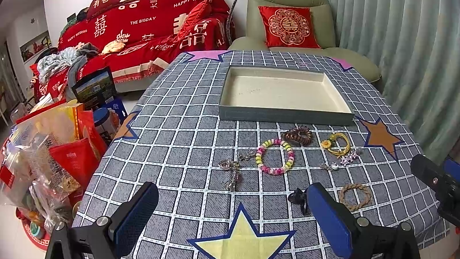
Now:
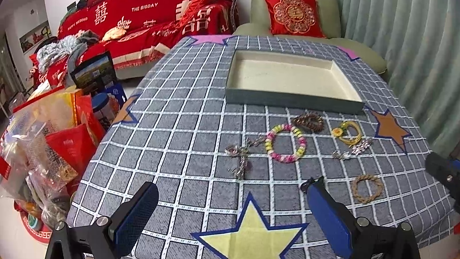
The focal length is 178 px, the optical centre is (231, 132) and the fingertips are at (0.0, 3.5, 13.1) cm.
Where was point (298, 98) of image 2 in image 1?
[288, 113]
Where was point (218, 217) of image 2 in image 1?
[212, 225]
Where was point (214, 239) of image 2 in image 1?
[208, 245]
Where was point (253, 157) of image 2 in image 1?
[244, 171]
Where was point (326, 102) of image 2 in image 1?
[316, 115]
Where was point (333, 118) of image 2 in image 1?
[322, 130]
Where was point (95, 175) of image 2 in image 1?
[99, 187]
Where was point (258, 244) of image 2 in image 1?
[248, 249]
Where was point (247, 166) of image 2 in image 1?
[239, 179]
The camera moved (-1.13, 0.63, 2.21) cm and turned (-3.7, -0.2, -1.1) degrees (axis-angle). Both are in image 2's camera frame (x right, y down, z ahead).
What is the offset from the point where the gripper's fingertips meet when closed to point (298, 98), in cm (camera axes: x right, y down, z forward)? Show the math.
In image 1: (288, 113)
Lens distortion: small
Without the rotation = (288, 113) rotated by (3.7, 0.2, 1.1) degrees = (290, 102)
Disparity in x = 290 - 298 = -8 px, too small to triangulate
Estimated depth ≈ 30.4 cm
Right of the camera ≈ 12.1 cm
Down from the camera ≈ -6.1 cm
Offset = (right, down, depth) - fingertips = (12.1, -6.1, 30.4) - (0.0, 3.5, 13.1) = (12.1, -9.6, 17.3) cm
Would the fingertips close on that exact spot? no
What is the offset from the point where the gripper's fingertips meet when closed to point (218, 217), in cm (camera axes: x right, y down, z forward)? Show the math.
In image 1: (212, 225)
Lens distortion: too large to triangulate
Estimated depth ≈ 19.1 cm
Right of the camera ≈ -1.6 cm
Down from the camera ≈ 9.9 cm
Offset = (right, down, depth) - fingertips = (-1.6, 9.9, 19.1) - (0.0, 3.5, 13.1) = (-1.6, 6.4, 6.0) cm
Would the fingertips close on that exact spot? no
